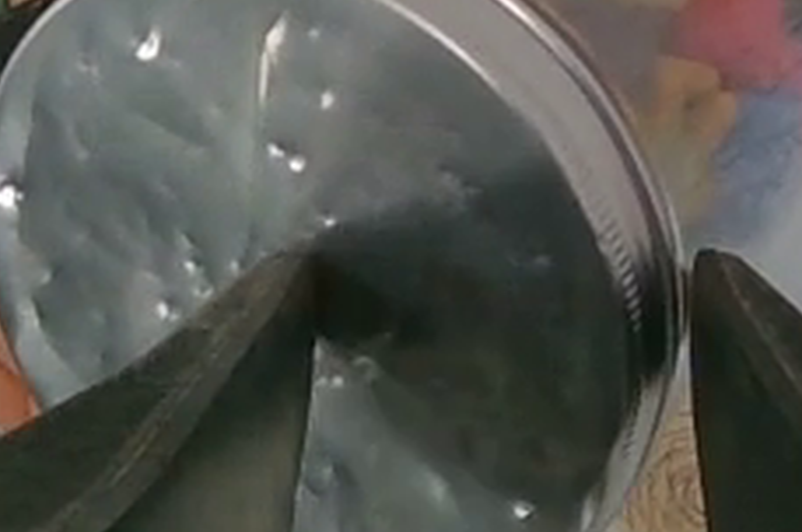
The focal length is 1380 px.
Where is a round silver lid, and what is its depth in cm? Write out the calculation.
Pixel: (288, 78)
Edge pixels: (59, 5), (622, 495)
Span in the image = √((622 - 59)² + (495 - 5)²) = 746 px
Physical span ≈ 8.0 cm
Distance = focal length · physical span / span in the image = 1380 · 8.0 / 746 = 14.8 cm
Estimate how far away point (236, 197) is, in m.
0.148
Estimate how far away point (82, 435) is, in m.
0.093
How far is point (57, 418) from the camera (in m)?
0.097
